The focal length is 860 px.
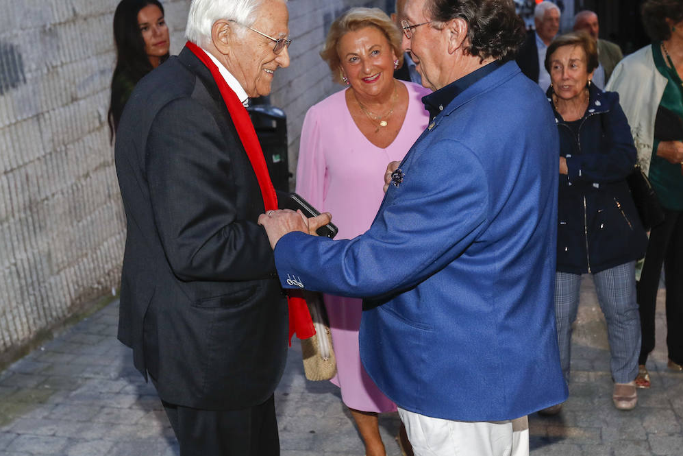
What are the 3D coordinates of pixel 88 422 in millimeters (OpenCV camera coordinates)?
(-1336, 1025, 4648)

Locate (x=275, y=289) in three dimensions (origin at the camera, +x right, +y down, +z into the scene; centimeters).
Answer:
(-21, 19, 273)

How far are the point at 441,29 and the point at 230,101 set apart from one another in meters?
0.67

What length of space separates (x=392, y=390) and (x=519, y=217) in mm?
659

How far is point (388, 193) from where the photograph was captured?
2454 mm

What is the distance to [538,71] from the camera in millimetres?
7482

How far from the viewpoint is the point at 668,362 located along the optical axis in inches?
196

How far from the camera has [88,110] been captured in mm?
6223

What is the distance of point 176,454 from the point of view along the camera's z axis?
167 inches

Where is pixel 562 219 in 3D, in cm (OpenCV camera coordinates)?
(108, -4, 420)

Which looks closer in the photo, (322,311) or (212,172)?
(212,172)

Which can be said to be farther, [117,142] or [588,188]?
[588,188]

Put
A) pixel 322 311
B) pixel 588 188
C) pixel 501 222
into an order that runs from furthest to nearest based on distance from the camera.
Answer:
pixel 588 188 → pixel 322 311 → pixel 501 222

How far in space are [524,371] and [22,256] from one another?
388 cm

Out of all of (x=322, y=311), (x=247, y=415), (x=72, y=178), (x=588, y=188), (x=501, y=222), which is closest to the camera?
(x=501, y=222)

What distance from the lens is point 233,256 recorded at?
2.46 m

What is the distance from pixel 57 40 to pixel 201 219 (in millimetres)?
3922

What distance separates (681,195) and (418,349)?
2694 millimetres

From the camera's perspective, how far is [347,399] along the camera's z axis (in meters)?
3.90

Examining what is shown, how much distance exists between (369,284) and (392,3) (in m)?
19.4

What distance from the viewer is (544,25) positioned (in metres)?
8.45

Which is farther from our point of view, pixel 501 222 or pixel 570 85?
pixel 570 85

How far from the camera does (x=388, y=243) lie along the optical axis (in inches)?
90.6
